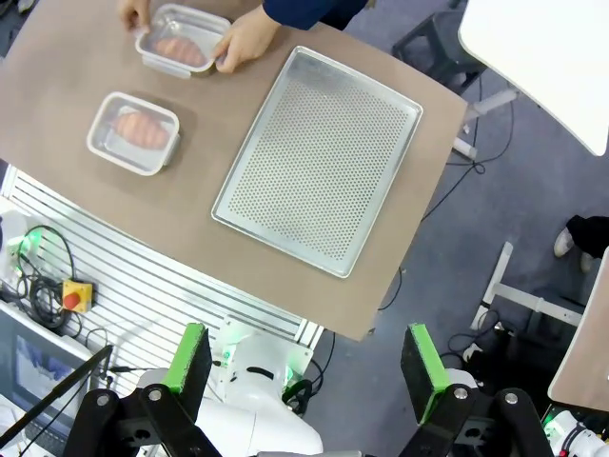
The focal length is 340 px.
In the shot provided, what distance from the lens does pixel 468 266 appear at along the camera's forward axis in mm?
1666

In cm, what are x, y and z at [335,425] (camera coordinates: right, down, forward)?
(16.3, 103.0, 166.9)

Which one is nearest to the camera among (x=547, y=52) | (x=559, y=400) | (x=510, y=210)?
(x=547, y=52)

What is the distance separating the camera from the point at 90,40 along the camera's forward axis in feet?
2.056

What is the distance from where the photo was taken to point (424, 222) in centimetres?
163.0

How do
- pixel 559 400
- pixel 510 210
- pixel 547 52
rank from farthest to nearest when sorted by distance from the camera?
pixel 510 210 → pixel 559 400 → pixel 547 52

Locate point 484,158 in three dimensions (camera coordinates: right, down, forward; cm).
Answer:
(95.1, -40.3, 162.8)

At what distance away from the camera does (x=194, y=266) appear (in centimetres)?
68.3

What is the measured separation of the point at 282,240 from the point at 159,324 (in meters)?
0.422

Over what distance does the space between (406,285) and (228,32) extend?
1.407 m

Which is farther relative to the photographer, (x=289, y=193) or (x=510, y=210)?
(x=510, y=210)

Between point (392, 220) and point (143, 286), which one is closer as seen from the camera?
point (392, 220)

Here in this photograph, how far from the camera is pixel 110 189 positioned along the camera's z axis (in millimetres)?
660

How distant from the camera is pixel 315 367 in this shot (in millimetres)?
1643

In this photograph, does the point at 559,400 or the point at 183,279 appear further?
the point at 559,400

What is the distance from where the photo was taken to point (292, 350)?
0.840 meters

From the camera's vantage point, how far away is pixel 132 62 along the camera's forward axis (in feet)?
2.109

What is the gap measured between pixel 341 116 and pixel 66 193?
2.097ft

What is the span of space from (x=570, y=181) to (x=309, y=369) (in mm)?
1925

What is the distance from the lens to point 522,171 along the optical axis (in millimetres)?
1653

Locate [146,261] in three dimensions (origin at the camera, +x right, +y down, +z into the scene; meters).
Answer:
(-0.404, 0.068, 0.811)

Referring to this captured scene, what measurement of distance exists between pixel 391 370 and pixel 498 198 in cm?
108.0

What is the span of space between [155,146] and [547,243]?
205.7 cm
